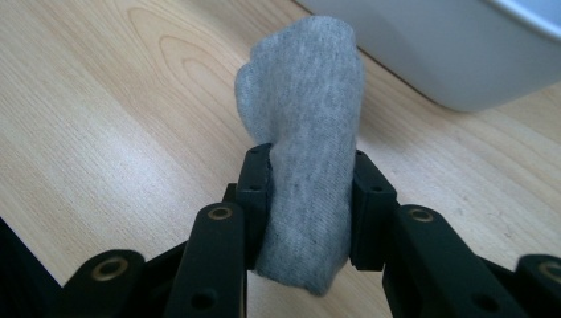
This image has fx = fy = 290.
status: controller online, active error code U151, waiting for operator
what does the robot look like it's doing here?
it seems to be gripping a soft grey fabric item, maybe to pick it up or put it down.
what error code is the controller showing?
the active error code is U151.
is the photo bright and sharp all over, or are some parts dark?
it's fairly clear, but the lower corners are quite dark.
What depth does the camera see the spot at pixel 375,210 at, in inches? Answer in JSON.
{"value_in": 3.0}
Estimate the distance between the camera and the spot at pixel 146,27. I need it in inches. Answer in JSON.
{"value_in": 7.1}
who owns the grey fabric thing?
can't tell from a photo
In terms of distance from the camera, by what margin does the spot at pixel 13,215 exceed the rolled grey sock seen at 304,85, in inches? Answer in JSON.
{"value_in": 3.3}
